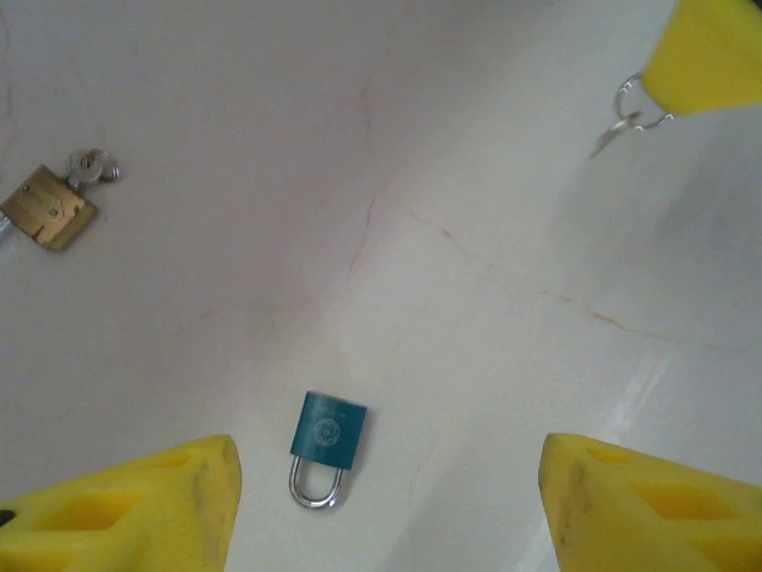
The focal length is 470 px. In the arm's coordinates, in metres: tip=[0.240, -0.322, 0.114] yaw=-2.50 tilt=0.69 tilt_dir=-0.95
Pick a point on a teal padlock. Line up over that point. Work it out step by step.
Teal padlock: pixel (329, 428)
Going straight down, the gripper lands at: (386, 429)
Offset right in the picture ≈ -0.022 m
Offset up in the picture ≈ 0.001 m
Picture right, in the arm's axes = (cos(yaw), sin(yaw)) = (cos(-2.50), sin(-2.50)) = (-0.801, -0.598)
Picture up, in the arm's axes = (-sin(yaw), cos(yaw)) = (0.598, -0.801)
Move = offset right × picture right + offset up × picture up = -0.022 × (-0.801, -0.598) + 0.001 × (0.598, -0.801) = (0.018, 0.012) m
Goal = tip + move = (0.240, -0.322) + (0.018, 0.012) = (0.258, -0.310) m
Distance to move = √(0.018² + 0.012²) = 0.022 m
Lined up already (within 0.02 m)? 0.022 ≥ 0.02, so no
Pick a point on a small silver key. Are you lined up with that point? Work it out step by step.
Small silver key: pixel (625, 124)
Going straight down, the gripper lands at: (386, 429)
Offset right in the picture ≈ 0.112 m
Offset up in the picture ≈ 0.133 m
Picture right, in the arm's axes = (cos(yaw), sin(yaw)) = (cos(-2.50), sin(-2.50)) = (-0.801, -0.598)
Picture up, in the arm's axes = (-sin(yaw), cos(yaw)) = (0.598, -0.801)
Move = offset right × picture right + offset up × picture up = 0.112 × (-0.801, -0.598) + 0.133 × (0.598, -0.801) = (-0.010, -0.174) m
Goal = tip + move = (0.240, -0.322) + (-0.010, -0.174) = (0.230, -0.496) m
Distance to move = √((-0.010)² + (-0.174)²) = 0.174 m
Lined up (within 0.02 m)? 0.174 ≥ 0.02, so no
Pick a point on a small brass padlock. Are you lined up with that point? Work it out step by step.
Small brass padlock: pixel (45, 207)
Going straight down, the gripper lands at: (386, 429)
Offset right in the picture ≈ -0.140 m
Offset up in the picture ≈ 0.090 m
Picture right, in the arm's axes = (cos(yaw), sin(yaw)) = (cos(-2.50), sin(-2.50)) = (-0.801, -0.598)
Picture up, in the arm's axes = (-sin(yaw), cos(yaw)) = (0.598, -0.801)
Move = offset right × picture right + offset up × picture up = -0.140 × (-0.801, -0.598) + 0.090 × (0.598, -0.801) = (0.166, 0.012) m
Goal = tip + move = (0.240, -0.322) + (0.166, 0.012) = (0.406, -0.310) m
Distance to move = √(0.166² + 0.012²) = 0.166 m
Lined up (within 0.02 m)? 0.166 ≥ 0.02, so no
